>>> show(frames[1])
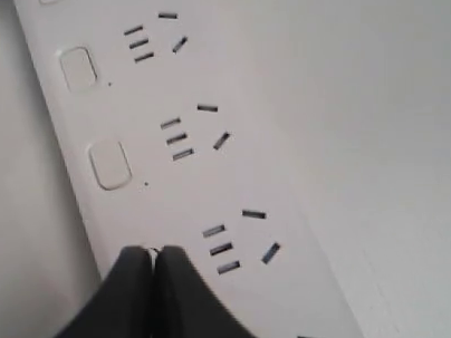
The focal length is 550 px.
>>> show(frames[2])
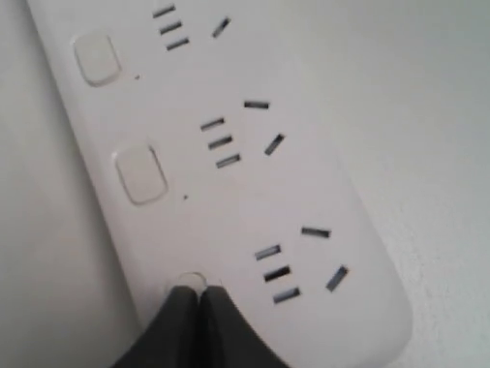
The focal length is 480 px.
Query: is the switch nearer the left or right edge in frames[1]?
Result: left
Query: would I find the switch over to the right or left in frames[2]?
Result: left
